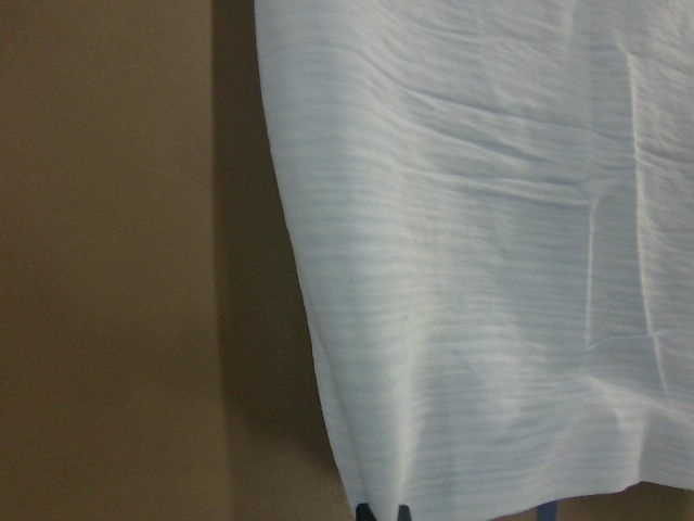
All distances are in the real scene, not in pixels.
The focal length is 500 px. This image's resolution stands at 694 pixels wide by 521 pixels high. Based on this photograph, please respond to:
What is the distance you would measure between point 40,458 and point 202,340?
5.9 cm

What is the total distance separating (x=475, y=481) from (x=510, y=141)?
13.4 centimetres

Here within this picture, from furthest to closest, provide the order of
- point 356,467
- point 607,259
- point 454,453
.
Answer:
point 607,259 → point 454,453 → point 356,467

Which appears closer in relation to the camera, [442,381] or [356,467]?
[356,467]

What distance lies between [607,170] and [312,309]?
0.15 metres

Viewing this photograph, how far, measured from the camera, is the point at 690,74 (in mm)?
239

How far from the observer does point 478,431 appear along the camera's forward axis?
7.59 inches

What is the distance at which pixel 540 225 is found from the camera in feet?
0.69

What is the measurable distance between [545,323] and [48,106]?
199mm

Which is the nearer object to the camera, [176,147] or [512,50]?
[176,147]

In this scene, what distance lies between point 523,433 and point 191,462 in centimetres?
12.6

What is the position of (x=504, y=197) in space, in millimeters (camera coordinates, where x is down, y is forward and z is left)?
(-27, 205, -64)

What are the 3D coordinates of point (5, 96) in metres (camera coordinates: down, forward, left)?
(-0.051, 0.153, 0.104)

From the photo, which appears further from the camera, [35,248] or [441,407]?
[441,407]

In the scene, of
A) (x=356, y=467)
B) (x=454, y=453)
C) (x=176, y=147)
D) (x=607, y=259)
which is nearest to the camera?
(x=356, y=467)

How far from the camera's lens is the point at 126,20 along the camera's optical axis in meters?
0.16

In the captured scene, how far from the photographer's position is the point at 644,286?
0.23 meters

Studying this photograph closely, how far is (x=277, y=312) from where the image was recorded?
0.18m

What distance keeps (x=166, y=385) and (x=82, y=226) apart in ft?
0.19

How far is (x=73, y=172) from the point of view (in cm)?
15.9

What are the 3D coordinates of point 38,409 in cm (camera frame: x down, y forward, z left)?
(4.5, 15.5, 9.6)

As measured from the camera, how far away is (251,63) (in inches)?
6.93

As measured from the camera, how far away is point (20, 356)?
0.505 feet
